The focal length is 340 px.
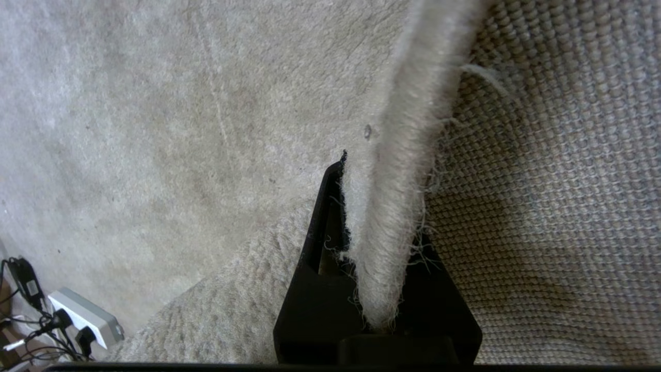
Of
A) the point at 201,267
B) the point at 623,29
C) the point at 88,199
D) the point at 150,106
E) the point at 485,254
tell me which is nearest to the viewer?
the point at 623,29

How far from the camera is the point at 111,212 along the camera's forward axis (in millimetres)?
485

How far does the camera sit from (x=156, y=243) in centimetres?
44.7

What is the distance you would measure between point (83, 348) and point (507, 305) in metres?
0.791

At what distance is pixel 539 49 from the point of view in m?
0.137

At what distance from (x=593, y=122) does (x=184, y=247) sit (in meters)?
0.410

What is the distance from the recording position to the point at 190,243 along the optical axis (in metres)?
0.401

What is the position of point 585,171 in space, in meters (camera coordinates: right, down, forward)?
(0.109, -0.008, 0.144)

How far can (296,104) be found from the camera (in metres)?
0.250

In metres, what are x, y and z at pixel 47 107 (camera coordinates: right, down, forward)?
(-0.401, -0.117, 0.472)

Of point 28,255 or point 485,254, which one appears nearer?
point 485,254

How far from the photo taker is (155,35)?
30.3cm

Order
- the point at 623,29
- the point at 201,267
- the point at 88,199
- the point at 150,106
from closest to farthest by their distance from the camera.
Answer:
the point at 623,29 < the point at 150,106 < the point at 201,267 < the point at 88,199

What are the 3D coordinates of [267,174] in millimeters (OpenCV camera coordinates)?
(-55, -13, 292)

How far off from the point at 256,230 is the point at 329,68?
0.173 m

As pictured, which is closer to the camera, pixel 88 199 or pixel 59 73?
pixel 59 73

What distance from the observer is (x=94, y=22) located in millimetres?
342

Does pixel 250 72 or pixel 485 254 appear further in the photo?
pixel 250 72

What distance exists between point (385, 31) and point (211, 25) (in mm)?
148

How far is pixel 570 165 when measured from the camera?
146 millimetres

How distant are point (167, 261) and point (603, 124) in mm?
473

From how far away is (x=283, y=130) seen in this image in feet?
0.869

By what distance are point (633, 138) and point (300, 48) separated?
0.618 ft
